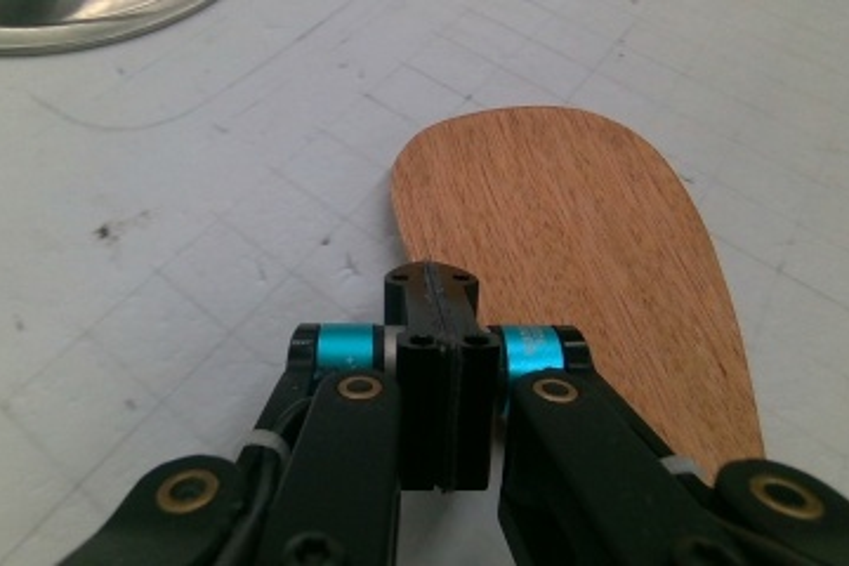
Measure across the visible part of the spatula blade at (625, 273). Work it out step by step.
True span ~ 8.8 cm
Opposite edges: (423, 132), (744, 357)
Span in pixels = sqrt((744 - 423)**2 + (357 - 132)**2) = 392 px
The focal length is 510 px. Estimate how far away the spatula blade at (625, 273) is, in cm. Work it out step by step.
Distance = focal length * true span / span in pixels = 510 * 8.8 / 392 = 11.4 cm
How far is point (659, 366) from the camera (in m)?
0.098
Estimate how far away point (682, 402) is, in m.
0.095
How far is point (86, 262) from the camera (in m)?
0.117
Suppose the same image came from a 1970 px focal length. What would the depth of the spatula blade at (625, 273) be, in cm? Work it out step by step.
Distance = focal length * true span / span in pixels = 1970 * 8.8 / 392 = 44.2 cm
